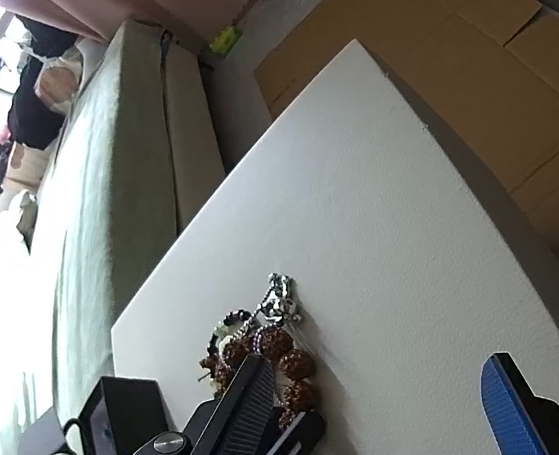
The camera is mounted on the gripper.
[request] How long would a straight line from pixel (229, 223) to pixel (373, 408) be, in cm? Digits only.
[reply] 18.7
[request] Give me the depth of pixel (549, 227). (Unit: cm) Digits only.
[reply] 50.3
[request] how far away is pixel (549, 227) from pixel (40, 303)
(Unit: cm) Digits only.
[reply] 119.7
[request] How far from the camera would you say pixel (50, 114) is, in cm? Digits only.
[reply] 157.2
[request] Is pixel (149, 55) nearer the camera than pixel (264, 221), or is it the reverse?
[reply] pixel (264, 221)
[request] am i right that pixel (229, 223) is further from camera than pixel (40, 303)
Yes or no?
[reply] no
